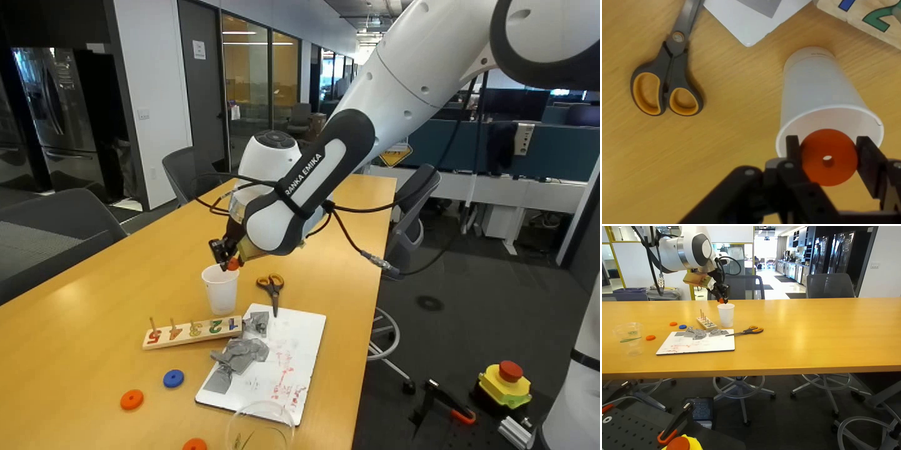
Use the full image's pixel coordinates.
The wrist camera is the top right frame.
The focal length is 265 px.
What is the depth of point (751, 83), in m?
0.31
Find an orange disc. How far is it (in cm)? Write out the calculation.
Pixel: (829, 176)
Opposite edges: (827, 128), (831, 186)
Apparent span = √((831 - 827)² + (186 - 128)²) = 58 px
True span ≈ 3.8 cm
Distance from the camera = focal length × true span / apparent span = 265 × 3.8 / 58 = 17.4 cm
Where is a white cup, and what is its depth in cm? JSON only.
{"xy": [815, 82], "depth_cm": 21.1}
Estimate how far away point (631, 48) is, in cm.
26.5
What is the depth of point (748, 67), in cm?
29.0
